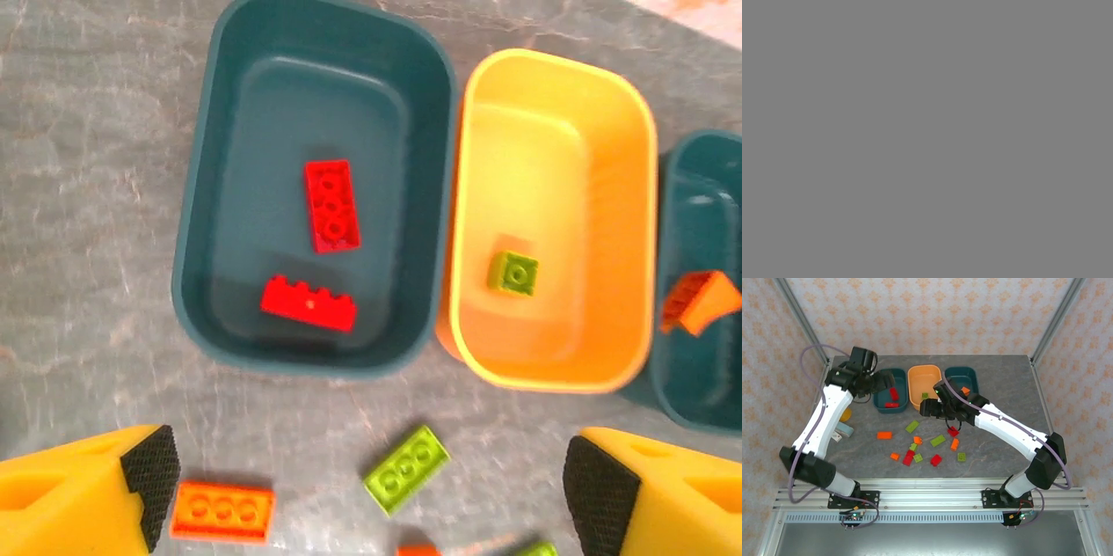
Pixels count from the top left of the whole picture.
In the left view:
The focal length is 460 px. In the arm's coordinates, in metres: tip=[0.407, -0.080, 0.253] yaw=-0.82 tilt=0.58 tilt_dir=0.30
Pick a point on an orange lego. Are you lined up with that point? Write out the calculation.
Orange lego: pixel (699, 301)
Going straight down, the gripper lands at: (289, 356)
Error right in the picture ≈ 0.353 m
Error up in the picture ≈ 0.031 m
Picture right, in the arm's axes = (cos(yaw), sin(yaw)) = (cos(-0.82), sin(-0.82)) = (0.682, -0.731)
Picture up, in the arm's axes = (-sin(yaw), cos(yaw)) = (0.731, 0.682)
Move = error right × picture right + error up × picture up = 0.353 × (0.682, -0.731) + 0.031 × (0.731, 0.682) = (0.263, -0.237) m
Goal = tip + move = (0.407, -0.080) + (0.263, -0.237) = (0.670, -0.317) m
Length of the move = √(0.263² + (-0.237)²) = 0.354 m
Lined up (within 0.02 m)? 0.354 ≥ 0.02, so no
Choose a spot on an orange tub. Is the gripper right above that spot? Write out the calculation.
Orange tub: pixel (545, 152)
Going straight down, the gripper lands at: (289, 356)
Error right in the picture ≈ 0.229 m
Error up in the picture ≈ 0.164 m
Picture right, in the arm's axes = (cos(yaw), sin(yaw)) = (cos(-0.82), sin(-0.82)) = (0.682, -0.731)
Picture up, in the arm's axes = (-sin(yaw), cos(yaw)) = (0.731, 0.682)
Move = error right × picture right + error up × picture up = 0.229 × (0.682, -0.731) + 0.164 × (0.731, 0.682) = (0.276, -0.056) m
Goal = tip + move = (0.407, -0.080) + (0.276, -0.056) = (0.683, -0.136) m
Length of the move = √(0.276² + (-0.056)²) = 0.282 m
Lined up (within 0.02 m)? 0.282 ≥ 0.02, so no
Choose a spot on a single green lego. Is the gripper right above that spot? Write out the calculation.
Single green lego: pixel (513, 275)
Going straight down, the gripper lands at: (289, 356)
Error right in the picture ≈ 0.180 m
Error up in the picture ≈ 0.055 m
Picture right, in the arm's axes = (cos(yaw), sin(yaw)) = (cos(-0.82), sin(-0.82)) = (0.682, -0.731)
Picture up, in the arm's axes = (-sin(yaw), cos(yaw)) = (0.731, 0.682)
Move = error right × picture right + error up × picture up = 0.180 × (0.682, -0.731) + 0.055 × (0.731, 0.682) = (0.163, -0.094) m
Goal = tip + move = (0.407, -0.080) + (0.163, -0.094) = (0.570, -0.174) m
Length of the move = √(0.163² + (-0.094)²) = 0.188 m
Lined up (within 0.02 m)? 0.188 ≥ 0.02, so no
